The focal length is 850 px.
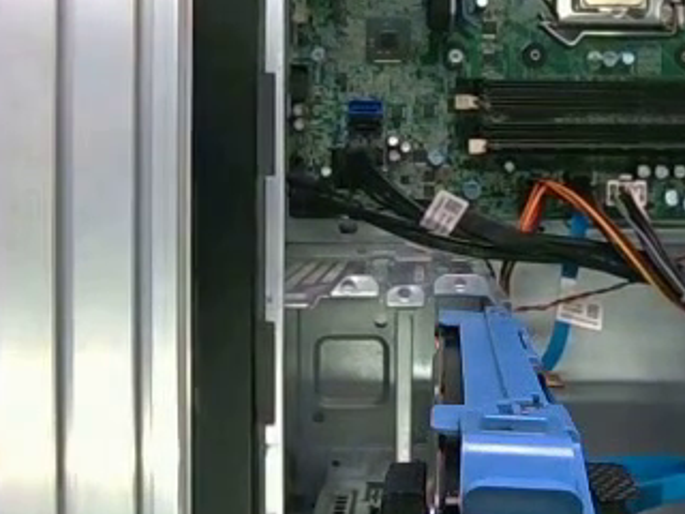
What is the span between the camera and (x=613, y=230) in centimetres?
35.8

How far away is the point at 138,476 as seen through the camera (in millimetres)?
453

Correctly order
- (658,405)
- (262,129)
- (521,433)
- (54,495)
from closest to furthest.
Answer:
1. (521,433)
2. (262,129)
3. (658,405)
4. (54,495)

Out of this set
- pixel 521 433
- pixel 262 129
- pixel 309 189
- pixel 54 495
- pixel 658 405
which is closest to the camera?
pixel 521 433

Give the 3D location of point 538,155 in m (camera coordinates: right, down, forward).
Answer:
(0.094, -0.049, 0.399)

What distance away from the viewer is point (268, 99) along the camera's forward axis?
0.853 ft

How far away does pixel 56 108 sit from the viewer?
0.442m

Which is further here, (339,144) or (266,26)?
(339,144)

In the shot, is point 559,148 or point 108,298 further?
point 108,298

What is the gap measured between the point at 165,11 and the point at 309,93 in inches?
3.50

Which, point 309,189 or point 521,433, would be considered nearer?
point 521,433

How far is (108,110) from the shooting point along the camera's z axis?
0.439 m

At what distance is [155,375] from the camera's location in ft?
1.467

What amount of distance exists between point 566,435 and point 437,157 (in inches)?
11.39

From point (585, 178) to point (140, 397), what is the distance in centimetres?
24.7

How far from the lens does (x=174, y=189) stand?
17.28 inches

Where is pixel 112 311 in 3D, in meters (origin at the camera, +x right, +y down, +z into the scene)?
(-0.114, 0.026, 0.447)

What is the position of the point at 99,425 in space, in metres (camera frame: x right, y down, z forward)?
(-0.120, 0.083, 0.452)

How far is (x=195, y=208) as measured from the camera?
26.1 cm

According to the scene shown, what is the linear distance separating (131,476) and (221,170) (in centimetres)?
24.6

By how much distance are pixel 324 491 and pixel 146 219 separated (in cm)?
16.1

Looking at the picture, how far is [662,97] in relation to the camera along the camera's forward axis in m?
0.394

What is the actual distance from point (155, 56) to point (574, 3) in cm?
21.2
